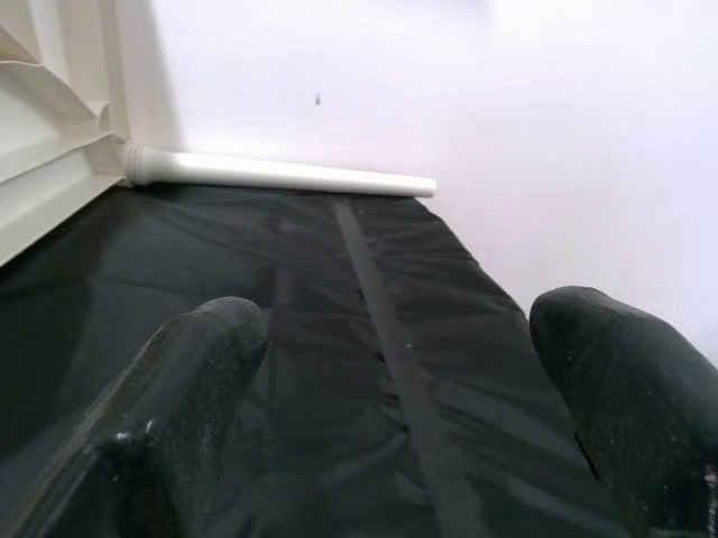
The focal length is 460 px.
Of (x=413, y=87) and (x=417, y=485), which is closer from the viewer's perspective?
(x=417, y=485)

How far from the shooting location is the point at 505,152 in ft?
2.002

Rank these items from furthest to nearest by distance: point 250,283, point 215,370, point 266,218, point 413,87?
point 413,87
point 266,218
point 250,283
point 215,370

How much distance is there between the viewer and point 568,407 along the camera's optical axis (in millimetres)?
87

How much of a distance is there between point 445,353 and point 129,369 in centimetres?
22.2

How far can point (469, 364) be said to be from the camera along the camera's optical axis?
259 millimetres

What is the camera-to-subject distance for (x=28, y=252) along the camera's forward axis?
32.6cm

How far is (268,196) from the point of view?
51.8cm

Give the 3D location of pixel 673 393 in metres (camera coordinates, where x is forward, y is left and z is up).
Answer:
(0.061, -0.042, -0.019)

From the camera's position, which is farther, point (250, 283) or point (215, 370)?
point (250, 283)

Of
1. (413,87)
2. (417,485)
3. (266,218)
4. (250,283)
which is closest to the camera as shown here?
(417,485)

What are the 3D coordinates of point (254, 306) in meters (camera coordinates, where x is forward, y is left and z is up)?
(0.097, 0.023, -0.011)

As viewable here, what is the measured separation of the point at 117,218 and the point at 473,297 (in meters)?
0.322

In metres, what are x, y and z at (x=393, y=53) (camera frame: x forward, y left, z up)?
(0.549, -0.040, 0.245)

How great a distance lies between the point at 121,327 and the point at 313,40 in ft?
1.372

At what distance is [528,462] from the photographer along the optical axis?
19.3 cm

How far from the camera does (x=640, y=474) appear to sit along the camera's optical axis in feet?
0.216

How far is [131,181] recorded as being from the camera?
1.608 ft

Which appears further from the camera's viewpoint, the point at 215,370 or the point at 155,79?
the point at 155,79

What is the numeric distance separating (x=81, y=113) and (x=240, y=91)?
194mm

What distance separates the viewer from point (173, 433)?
6.0cm

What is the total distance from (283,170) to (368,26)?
0.198 meters

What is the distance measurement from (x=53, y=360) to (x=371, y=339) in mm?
166
